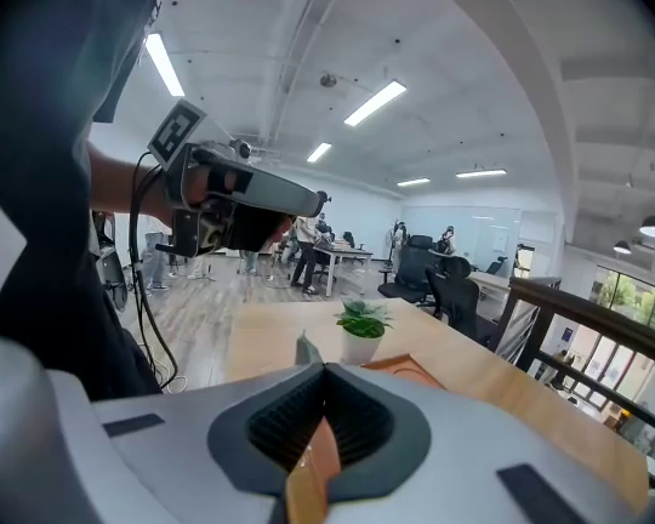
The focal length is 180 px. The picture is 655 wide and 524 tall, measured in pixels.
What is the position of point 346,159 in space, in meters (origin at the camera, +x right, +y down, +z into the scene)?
(0.582, -3.171, 5.266)

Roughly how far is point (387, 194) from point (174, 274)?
20.518 ft

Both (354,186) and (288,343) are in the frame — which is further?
(354,186)

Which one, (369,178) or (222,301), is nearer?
(222,301)

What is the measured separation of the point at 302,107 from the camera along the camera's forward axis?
322.9 cm

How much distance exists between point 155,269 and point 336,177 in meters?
5.048

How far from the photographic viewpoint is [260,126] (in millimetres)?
3796

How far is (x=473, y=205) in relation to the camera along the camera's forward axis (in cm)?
429.0

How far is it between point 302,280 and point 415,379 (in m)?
3.391

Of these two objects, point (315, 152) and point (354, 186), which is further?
point (354, 186)

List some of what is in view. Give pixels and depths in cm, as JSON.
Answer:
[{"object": "plant", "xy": [362, 322], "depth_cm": 40.5}, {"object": "orange box", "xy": [413, 372], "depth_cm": 31.3}]

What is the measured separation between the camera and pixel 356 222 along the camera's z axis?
5722 mm

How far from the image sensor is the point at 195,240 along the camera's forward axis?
0.538 feet

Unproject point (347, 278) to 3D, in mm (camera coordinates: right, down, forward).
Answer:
(456, 372, 4130)

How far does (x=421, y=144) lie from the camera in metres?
4.131

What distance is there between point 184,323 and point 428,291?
2.924m

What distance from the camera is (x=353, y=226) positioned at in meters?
5.717

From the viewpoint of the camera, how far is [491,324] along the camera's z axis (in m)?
1.294
